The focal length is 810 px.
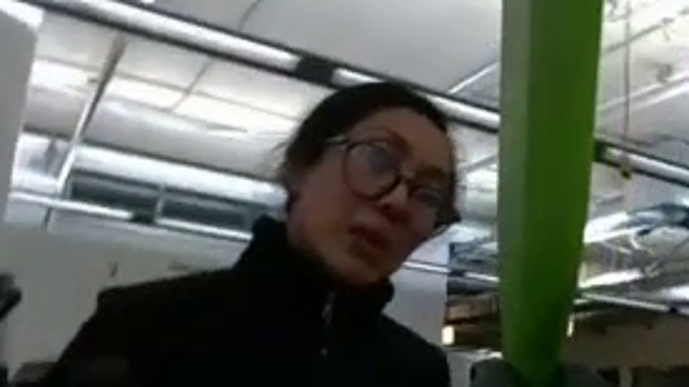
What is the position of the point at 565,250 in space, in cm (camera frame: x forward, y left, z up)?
(9.5, -2.7, -0.7)

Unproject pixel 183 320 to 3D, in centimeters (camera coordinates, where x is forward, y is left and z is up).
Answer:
(73.9, 14.0, -11.5)

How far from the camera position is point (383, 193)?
75.0 centimetres

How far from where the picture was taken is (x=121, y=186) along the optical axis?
16.397 ft

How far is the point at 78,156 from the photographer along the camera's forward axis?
4890 millimetres

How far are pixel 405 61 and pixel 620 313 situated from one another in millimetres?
2702

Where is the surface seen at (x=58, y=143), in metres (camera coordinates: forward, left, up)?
(4.793, 1.572, 0.267)

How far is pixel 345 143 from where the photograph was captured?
77.1cm

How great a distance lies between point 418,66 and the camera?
3.969 m

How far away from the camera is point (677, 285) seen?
5134 millimetres

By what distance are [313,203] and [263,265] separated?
0.086 metres

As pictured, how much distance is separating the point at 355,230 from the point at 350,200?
0.028 meters

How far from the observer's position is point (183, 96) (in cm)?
434.1

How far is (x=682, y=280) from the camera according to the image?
509.8 centimetres

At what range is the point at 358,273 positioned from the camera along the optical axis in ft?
2.490
